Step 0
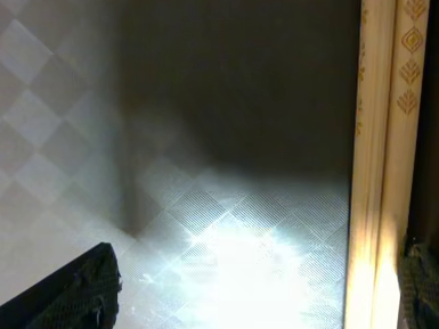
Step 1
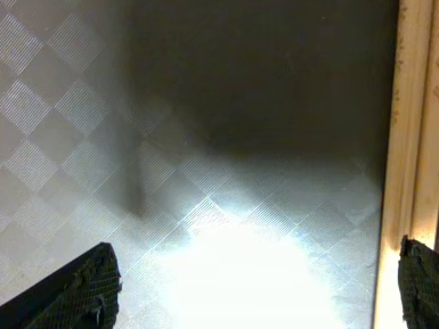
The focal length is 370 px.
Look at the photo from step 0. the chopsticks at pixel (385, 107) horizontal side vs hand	Right
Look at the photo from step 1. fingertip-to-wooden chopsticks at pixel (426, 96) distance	6.6 centimeters
